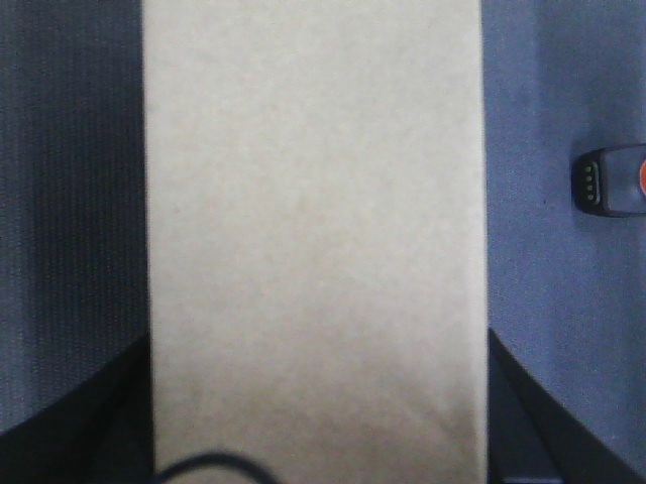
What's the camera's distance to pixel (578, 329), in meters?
0.34 m.
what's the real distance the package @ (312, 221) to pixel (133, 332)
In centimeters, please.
17 cm.
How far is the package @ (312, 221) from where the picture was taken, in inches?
3 in.
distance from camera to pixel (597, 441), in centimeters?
7 cm.
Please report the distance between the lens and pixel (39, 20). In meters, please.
0.21 m.
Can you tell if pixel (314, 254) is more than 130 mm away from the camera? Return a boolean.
False
